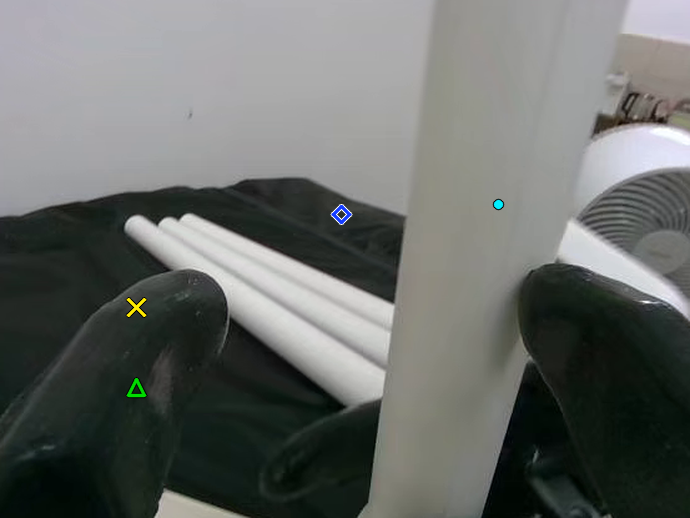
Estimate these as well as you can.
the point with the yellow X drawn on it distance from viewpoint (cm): 7.3
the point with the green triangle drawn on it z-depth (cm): 6.2
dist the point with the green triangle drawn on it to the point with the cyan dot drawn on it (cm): 6.8
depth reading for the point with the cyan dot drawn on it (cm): 9.3
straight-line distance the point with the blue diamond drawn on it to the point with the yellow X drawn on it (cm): 66.6
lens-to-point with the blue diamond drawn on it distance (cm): 73.4
